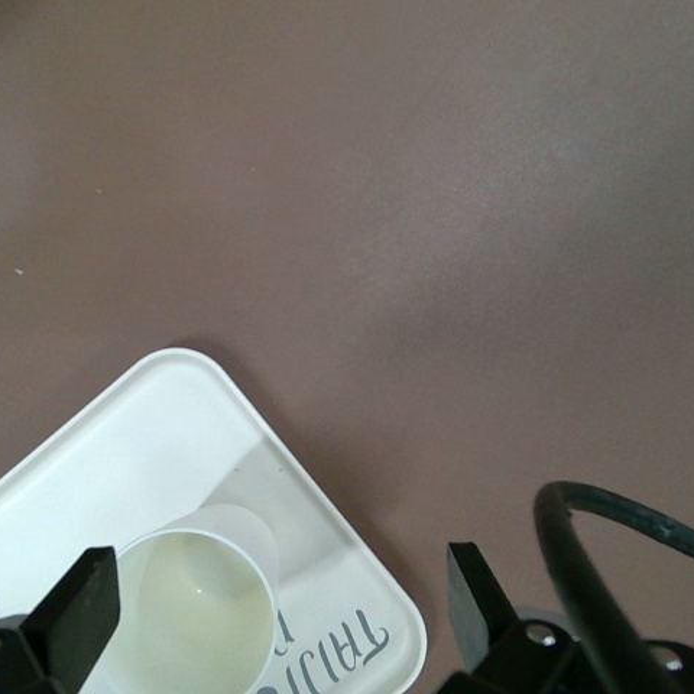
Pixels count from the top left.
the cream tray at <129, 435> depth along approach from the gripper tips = 6 inches
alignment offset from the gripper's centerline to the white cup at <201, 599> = 2 inches to the left; 4 inches down
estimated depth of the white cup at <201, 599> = 12 inches
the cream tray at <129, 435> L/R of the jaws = Left
